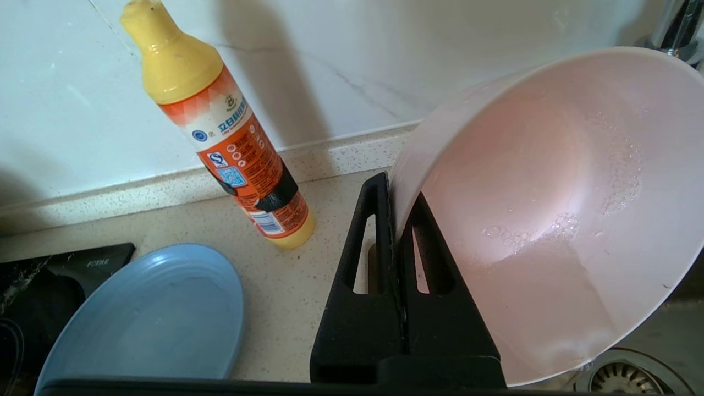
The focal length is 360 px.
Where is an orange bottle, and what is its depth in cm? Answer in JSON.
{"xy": [231, 137], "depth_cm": 27.4}
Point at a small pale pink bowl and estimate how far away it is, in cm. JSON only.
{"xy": [550, 209], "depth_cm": 18.1}
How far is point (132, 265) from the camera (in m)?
0.398
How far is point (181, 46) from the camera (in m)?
0.236
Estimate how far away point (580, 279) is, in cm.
17.5
